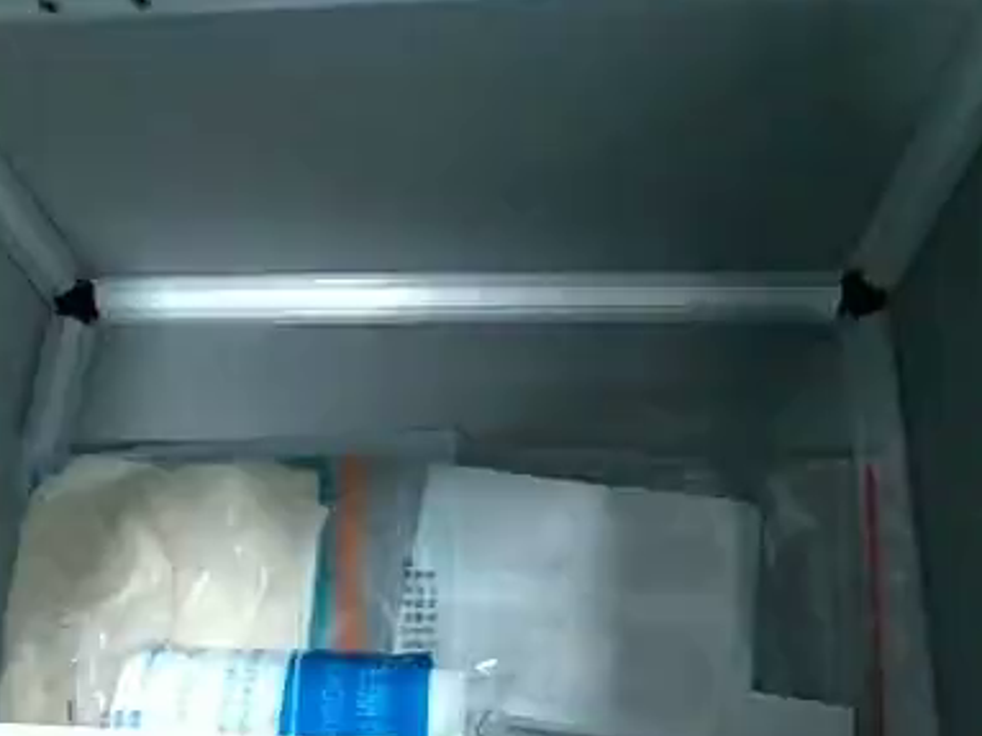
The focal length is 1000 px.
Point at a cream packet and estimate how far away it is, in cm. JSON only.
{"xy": [155, 596], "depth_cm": 25.9}
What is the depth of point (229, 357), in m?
0.297
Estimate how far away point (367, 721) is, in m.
0.229
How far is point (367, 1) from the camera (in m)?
0.202
